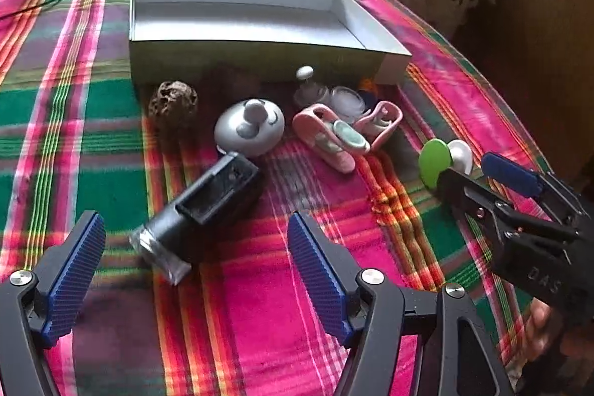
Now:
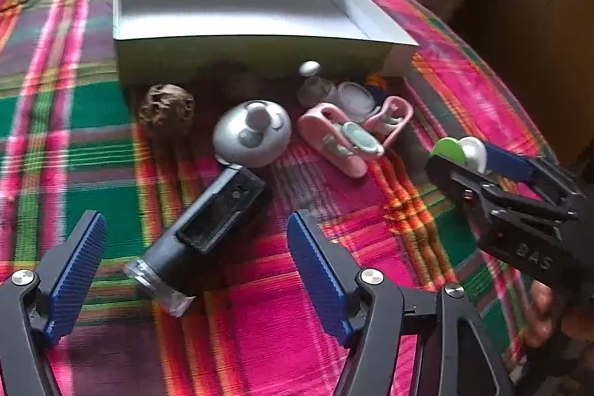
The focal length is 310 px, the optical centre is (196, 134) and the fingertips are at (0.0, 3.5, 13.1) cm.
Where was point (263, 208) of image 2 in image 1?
[256, 190]
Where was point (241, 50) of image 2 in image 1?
[244, 55]
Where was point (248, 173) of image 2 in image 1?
[244, 159]
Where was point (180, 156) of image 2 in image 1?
[184, 146]
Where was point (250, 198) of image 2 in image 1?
[244, 179]
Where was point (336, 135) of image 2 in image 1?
[327, 133]
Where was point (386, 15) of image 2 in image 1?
[384, 28]
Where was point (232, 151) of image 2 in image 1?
[231, 141]
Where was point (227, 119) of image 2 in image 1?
[228, 114]
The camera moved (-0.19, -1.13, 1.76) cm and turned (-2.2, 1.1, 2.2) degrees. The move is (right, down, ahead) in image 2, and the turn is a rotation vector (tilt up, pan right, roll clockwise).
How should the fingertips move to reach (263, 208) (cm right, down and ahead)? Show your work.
In image 1: (256, 190)
Lens distortion: small
Corrected for the turn = (256, 190) rotated by (2.2, -1.1, -2.2) degrees = (251, 175)
Shift in y = 175 - 208 = -33 px
Pixels from centre = 175 - 134 = 41 px
Depth = (focal length * move down - pixels from centre * move ahead) / shift = (310 * (-1.13) - 41 * 1.76) / (-33) = (-350.3 - 72.16) / (-33) = -422.46 / (-33) = 12.8 cm
Right of the camera: about 2.9 cm
Down from the camera: about 3.2 cm
Offset = (right, down, depth) - fingertips = (2.9, 3.2, 12.8) - (0.0, 3.5, 13.1) = (2.9, -0.3, -0.3) cm
Between the fingers? maybe
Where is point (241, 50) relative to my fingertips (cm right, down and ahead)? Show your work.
In image 1: (244, 55)
Lens distortion: small
Corrected for the turn = (244, 55) rotated by (2.2, -1.1, -2.2) degrees = (235, 41)
Shift in y = 41 - 50 = -9 px, too small to triangulate
Depth by eye: about 18.1 cm
Right of the camera = (x - centre x) * depth / focal length = (241 - 196) * 18.1 / 310 = 2.6 cm
Down from the camera = (y - centre y) * depth / focal length = (50 - 134) * 18.1 / 310 = -4.9 cm
Offset = (right, down, depth) - fingertips = (2.6, -4.9, 18.1) - (0.0, 3.5, 13.1) = (2.6, -8.4, 5.0) cm
Between the fingers? no
